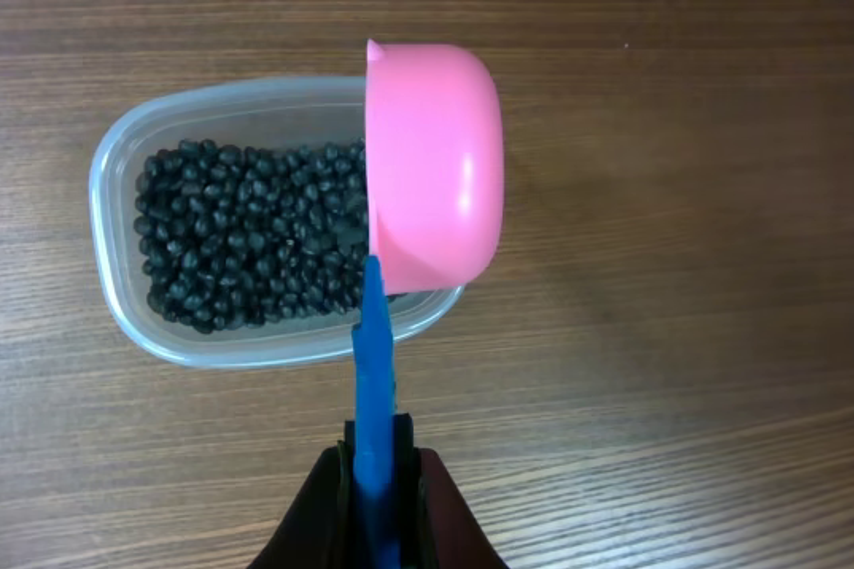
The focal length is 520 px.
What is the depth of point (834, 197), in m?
0.347
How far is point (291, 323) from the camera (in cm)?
25.7
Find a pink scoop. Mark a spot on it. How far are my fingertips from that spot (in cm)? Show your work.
Where the fingertips would meet: at (381, 474), depth ≈ 9.5 cm
Pink scoop: at (436, 156), depth ≈ 13.1 cm
Ahead = object depth - fingertip depth = 13.1 - 9.5 = 3.6 cm
Right of the fingertips ≈ 1.4 cm
Down from the fingertips ≈ -6.7 cm
Distance = √(ahead² + right² + down²) = √(3.6² + 1.4² + (-6.7)²) = 7.7 cm
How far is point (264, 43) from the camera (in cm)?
29.1
